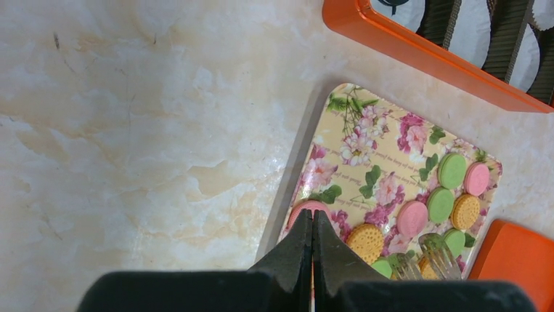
Does nudging the green cookie at x=451, y=169 on its right side, as the camera sees it, move it farther or closer, relative to the orange cookie at x=366, y=241?
1) farther
2) closer
2)
To bring the orange cookie at x=366, y=241 to the middle of the view, should the image content be dragged right or left?
1) left
2) right
1)
Once the picture is rotated 180 degrees, which would have the smaller top-origin y pixel value, the green cookie at x=451, y=169 or the orange cookie at x=366, y=241?
1) the green cookie
2) the orange cookie
2)
